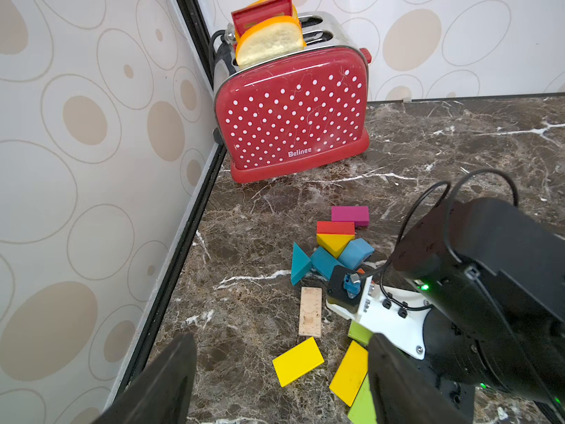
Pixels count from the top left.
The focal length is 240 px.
Question: Does the bare-wood block at 310,311 lie left or right of the jaws?
Answer: right

Question: Determine if the end effector, advanced 8cm along its pointing direction, would still be short of the bare-wood block at 310,311. Yes or no?
Answer: yes

Question: To center the lone yellow block at 297,361 on the gripper's axis, what sideways and vertical motion is required?
Answer: right by 2.4cm, down by 20.5cm

